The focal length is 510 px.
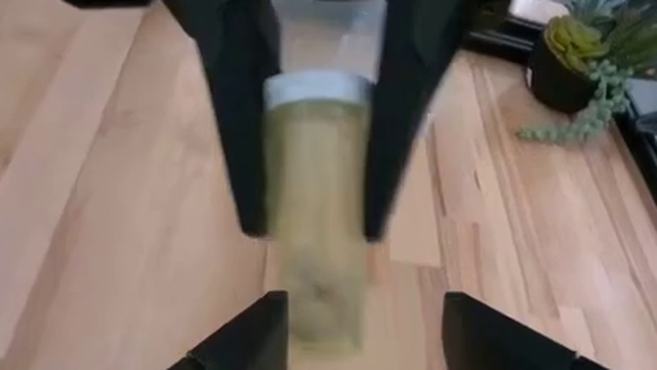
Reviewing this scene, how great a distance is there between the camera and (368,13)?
1.952 feet

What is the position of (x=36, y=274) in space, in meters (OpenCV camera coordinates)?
(-0.177, 0.055, 0.303)

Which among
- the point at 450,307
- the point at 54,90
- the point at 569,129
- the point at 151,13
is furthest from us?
the point at 569,129

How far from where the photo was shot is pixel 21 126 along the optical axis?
1.215 feet

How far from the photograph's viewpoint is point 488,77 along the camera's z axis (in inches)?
22.89

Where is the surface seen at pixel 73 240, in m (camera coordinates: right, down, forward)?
(-0.165, 0.036, 0.324)

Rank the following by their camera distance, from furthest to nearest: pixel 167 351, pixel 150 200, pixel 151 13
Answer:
pixel 151 13, pixel 150 200, pixel 167 351

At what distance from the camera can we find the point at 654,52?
0.52m

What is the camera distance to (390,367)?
32.4 cm

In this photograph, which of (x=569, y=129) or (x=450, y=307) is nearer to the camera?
(x=450, y=307)

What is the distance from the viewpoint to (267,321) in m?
0.09

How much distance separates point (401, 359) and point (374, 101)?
0.26m

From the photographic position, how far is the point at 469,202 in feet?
1.46

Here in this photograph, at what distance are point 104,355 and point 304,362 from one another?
0.384 feet

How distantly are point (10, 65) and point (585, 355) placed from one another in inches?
19.56

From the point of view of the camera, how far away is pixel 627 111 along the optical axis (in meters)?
0.57

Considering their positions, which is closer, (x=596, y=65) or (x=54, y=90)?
(x=54, y=90)

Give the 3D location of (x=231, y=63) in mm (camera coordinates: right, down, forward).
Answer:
(-22, -27, 116)

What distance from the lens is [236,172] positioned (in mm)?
114

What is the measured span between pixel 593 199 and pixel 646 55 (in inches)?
6.19

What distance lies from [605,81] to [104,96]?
0.47 metres

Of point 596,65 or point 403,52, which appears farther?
point 596,65

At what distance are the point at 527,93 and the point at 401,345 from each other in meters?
0.37
